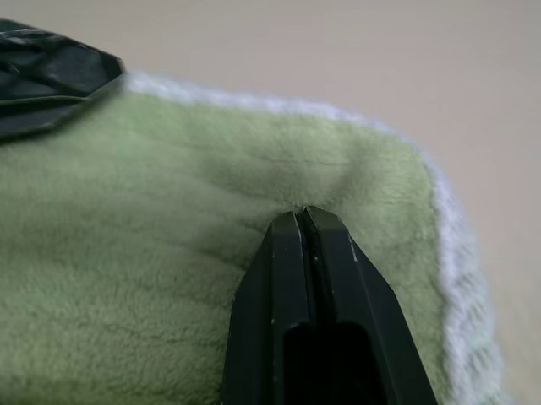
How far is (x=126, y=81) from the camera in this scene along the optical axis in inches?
4.62

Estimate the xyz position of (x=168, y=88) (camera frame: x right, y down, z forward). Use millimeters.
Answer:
(-35, -40, 119)

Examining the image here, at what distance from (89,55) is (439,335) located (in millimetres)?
138

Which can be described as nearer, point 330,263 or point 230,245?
point 330,263

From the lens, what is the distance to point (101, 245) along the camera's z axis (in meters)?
0.083

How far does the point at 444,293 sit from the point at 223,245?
55 mm

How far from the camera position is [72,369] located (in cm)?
6.5

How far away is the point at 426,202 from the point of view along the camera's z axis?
9.3 cm

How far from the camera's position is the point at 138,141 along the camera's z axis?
0.108 m

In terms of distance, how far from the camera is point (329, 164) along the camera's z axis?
10.7 cm

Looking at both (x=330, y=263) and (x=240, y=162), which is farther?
(x=240, y=162)

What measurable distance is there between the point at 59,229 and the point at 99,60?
6.8 centimetres

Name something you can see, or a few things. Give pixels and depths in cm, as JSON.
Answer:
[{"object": "towel", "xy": [170, 254], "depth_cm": 8.5}]

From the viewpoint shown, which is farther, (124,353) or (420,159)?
(420,159)

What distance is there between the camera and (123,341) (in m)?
0.069

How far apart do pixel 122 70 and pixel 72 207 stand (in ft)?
0.193

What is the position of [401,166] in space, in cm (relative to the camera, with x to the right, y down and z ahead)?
(4.2, -1.1, 10.3)

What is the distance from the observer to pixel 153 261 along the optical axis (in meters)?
0.083
